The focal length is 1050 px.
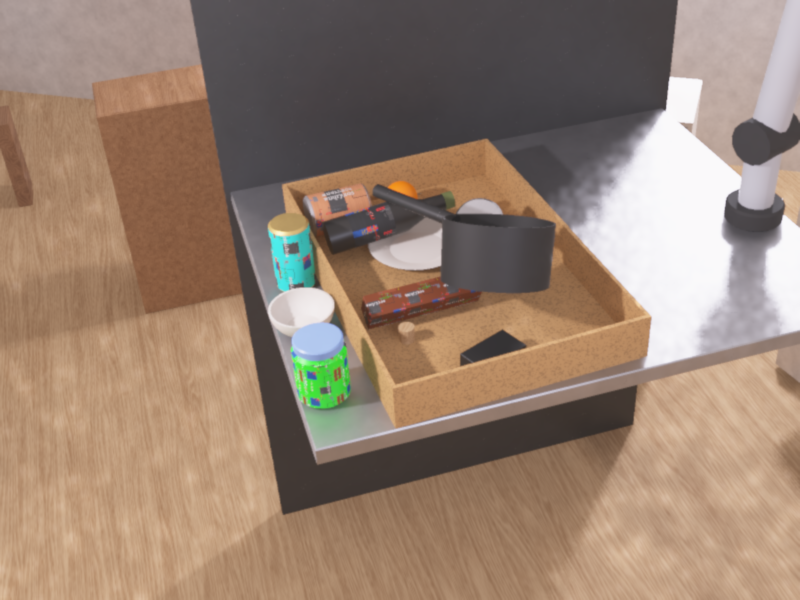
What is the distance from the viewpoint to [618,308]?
1.61 meters

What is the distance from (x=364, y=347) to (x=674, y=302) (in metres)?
0.51

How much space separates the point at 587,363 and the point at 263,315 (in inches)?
34.80

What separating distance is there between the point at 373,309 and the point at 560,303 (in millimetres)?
304

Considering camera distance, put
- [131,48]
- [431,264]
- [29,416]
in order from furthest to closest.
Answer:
[131,48]
[29,416]
[431,264]

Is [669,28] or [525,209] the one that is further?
[669,28]

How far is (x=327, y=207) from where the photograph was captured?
183.3cm

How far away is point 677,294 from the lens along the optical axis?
1.69 m

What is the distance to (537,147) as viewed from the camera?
82.64 inches

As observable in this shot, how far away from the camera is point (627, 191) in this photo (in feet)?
6.38

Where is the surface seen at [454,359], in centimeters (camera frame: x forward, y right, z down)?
(158.2, 8.2, 9.0)

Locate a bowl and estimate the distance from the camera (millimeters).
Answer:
(300, 309), 1691 millimeters

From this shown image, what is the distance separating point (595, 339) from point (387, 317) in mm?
326

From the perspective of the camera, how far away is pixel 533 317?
1.65 metres

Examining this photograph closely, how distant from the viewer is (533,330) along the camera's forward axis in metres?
1.63

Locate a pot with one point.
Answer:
(487, 247)

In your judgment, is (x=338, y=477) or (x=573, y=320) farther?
(x=338, y=477)

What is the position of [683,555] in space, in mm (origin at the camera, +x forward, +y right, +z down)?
(2403, 649, 585)

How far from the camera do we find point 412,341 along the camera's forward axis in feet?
5.31
